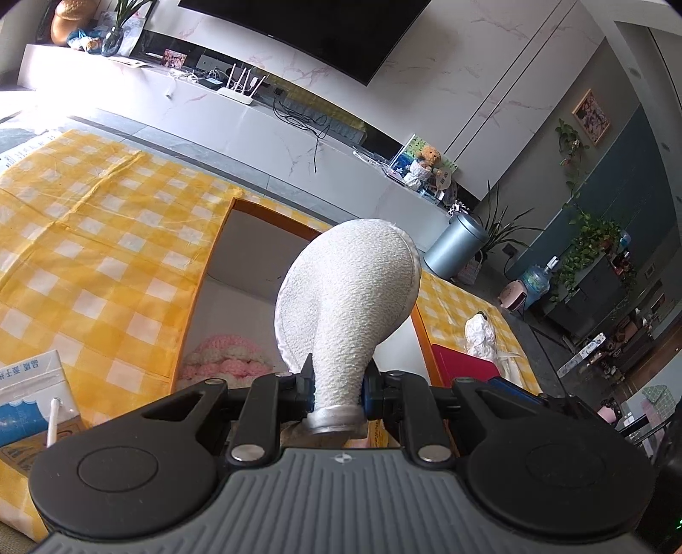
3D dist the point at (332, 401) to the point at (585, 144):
110.4 inches.
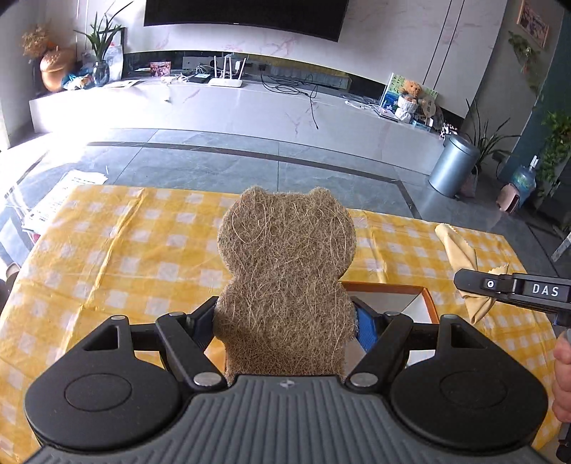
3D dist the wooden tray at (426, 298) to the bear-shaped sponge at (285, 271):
8.1 inches.
